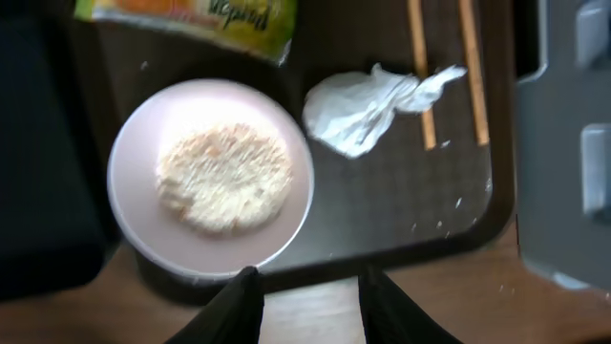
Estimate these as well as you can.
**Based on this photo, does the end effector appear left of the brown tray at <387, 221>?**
Yes.

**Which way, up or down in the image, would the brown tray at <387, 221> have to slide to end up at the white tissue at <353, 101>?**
up

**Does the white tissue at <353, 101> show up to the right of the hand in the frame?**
Yes.

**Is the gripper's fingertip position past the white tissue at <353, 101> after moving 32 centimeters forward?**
Yes.

